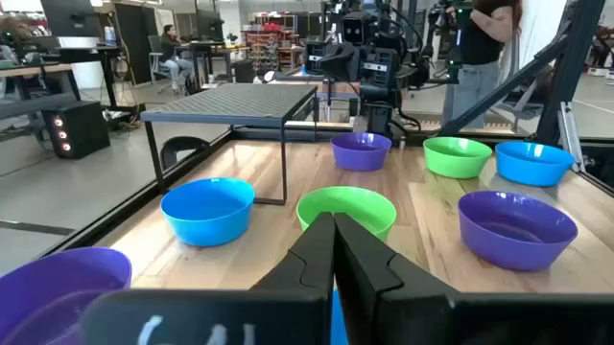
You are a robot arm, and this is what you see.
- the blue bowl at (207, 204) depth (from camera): 17.9 in
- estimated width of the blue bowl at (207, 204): 4.2 in
